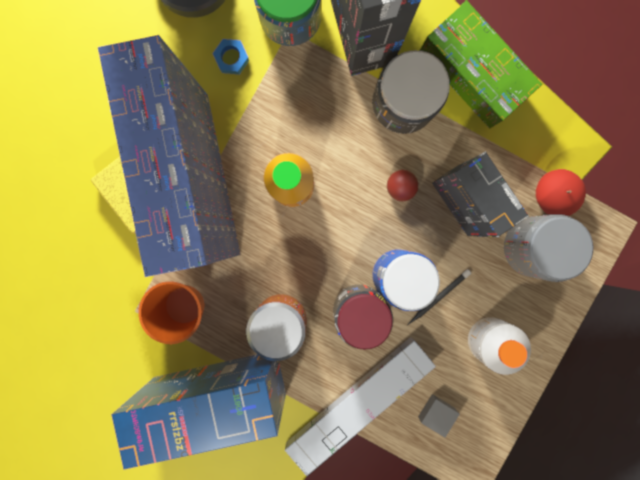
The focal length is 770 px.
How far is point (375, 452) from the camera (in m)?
1.797
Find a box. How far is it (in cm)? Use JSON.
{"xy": [480, 65], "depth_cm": 90.7}
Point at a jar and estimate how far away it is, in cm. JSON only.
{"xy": [549, 247], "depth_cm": 86.2}
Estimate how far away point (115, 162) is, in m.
0.947
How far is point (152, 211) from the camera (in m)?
0.684
